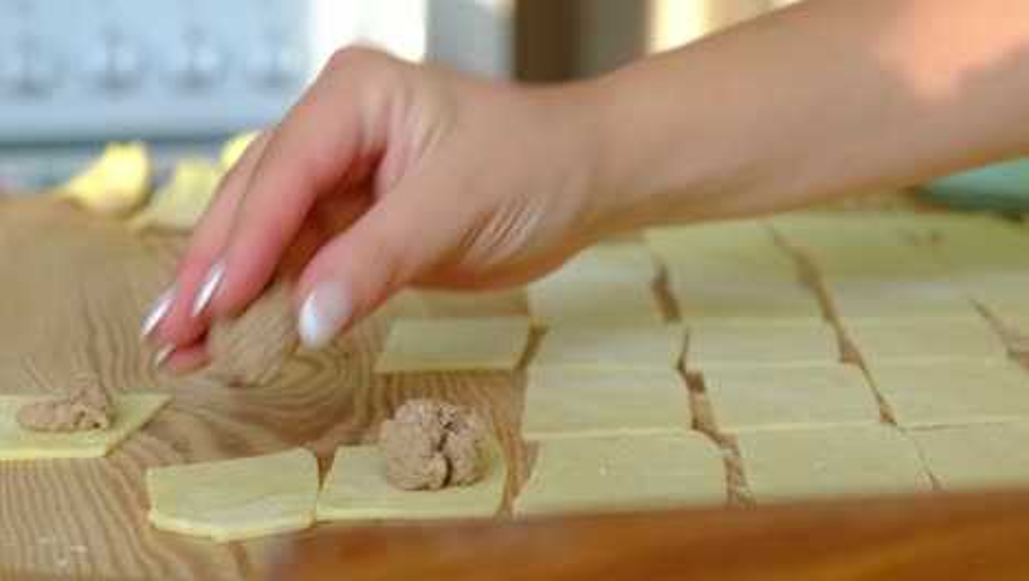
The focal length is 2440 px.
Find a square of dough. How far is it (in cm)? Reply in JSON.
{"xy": [623, 474], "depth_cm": 73.7}
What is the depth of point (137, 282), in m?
0.97
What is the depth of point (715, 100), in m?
0.82
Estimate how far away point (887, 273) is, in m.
0.97
